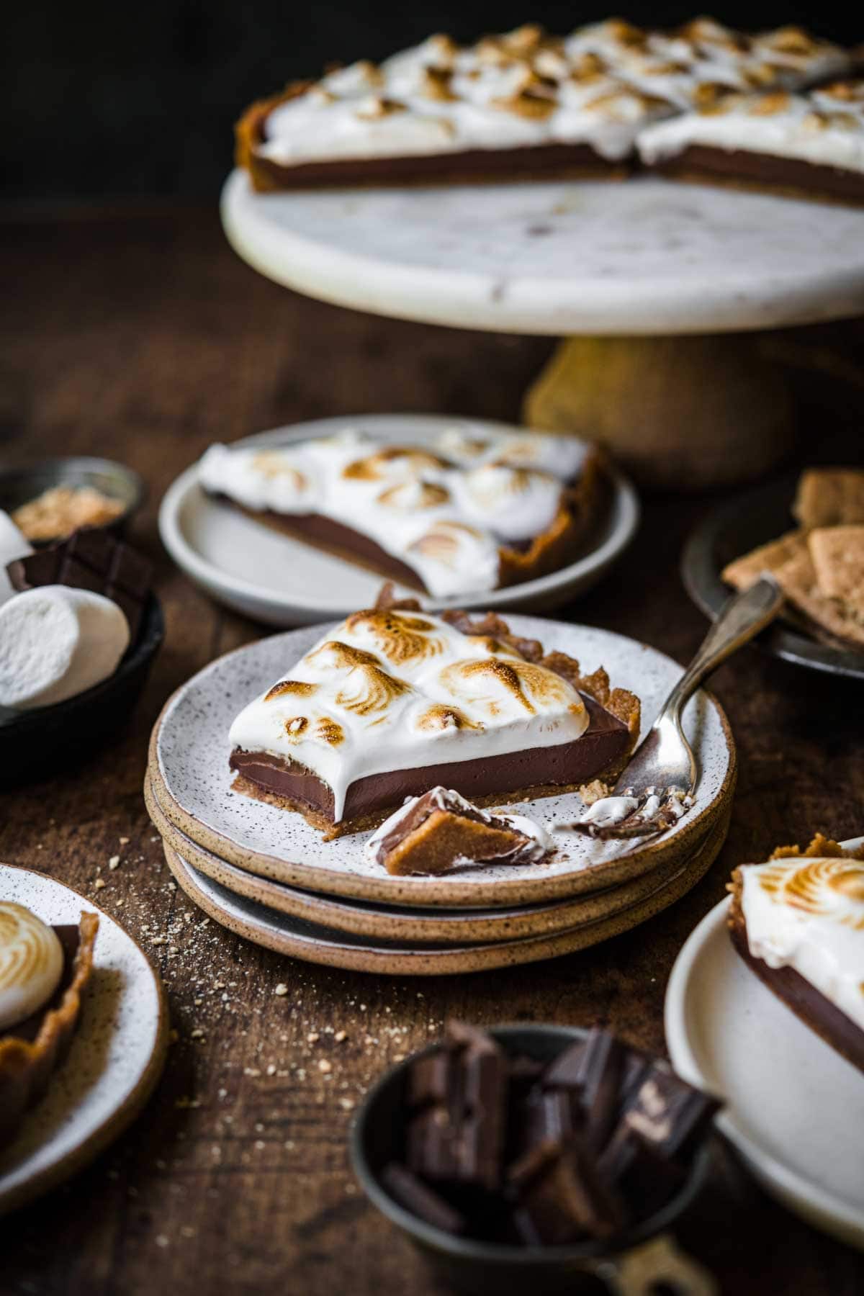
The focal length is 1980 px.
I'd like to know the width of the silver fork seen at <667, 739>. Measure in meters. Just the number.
0.02

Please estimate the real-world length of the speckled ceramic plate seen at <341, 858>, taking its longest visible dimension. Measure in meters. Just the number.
0.16

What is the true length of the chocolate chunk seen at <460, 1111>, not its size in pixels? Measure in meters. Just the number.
0.03

